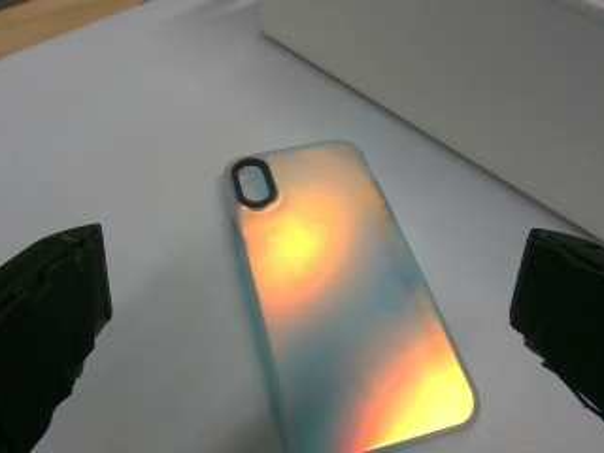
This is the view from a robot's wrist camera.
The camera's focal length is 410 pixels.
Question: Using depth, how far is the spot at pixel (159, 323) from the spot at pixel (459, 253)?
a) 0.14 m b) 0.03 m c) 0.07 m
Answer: a

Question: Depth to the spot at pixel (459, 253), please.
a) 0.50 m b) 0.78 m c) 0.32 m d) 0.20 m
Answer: d

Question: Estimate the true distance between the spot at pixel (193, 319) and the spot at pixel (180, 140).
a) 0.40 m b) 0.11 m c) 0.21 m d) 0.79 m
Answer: b

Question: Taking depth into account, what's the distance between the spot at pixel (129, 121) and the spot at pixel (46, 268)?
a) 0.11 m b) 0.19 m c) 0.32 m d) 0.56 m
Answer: b

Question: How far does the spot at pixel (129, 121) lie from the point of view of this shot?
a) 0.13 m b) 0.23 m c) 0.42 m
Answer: b

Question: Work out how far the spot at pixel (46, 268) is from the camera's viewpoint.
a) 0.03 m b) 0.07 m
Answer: b

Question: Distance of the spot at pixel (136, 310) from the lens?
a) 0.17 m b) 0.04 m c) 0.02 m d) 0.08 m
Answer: a

